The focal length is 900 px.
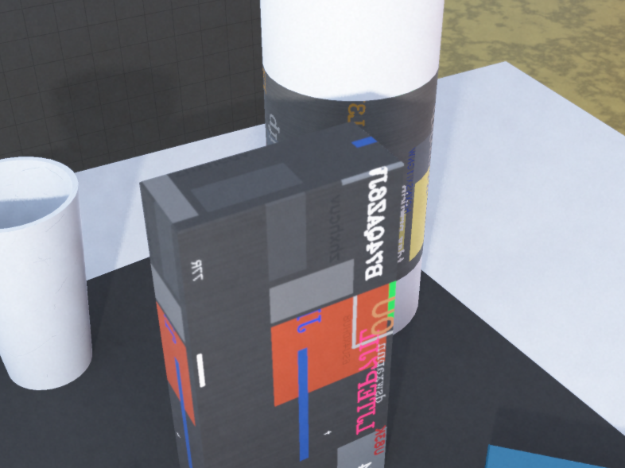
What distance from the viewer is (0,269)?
0.421 meters

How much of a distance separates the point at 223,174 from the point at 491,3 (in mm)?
2425

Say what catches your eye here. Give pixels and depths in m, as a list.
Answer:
- cup (40, 273): 0.429 m

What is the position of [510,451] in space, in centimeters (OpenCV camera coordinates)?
(9.0, 9.8, 40.5)

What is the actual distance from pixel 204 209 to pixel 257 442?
0.118 m

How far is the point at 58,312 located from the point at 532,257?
29.5 cm

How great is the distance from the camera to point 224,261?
31.2 cm

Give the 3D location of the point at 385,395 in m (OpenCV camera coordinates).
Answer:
(0.033, 0.072, 0.402)

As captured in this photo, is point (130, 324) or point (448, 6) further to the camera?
point (448, 6)

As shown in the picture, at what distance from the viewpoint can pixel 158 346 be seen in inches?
19.93

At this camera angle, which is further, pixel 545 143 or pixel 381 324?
pixel 545 143

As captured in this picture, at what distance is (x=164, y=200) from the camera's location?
1.019ft

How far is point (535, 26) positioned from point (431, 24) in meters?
2.180

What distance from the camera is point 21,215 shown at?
1.548ft

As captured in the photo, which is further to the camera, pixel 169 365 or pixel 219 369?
pixel 169 365

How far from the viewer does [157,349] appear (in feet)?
1.656

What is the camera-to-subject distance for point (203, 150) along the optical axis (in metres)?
0.678

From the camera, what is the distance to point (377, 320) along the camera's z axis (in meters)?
0.371
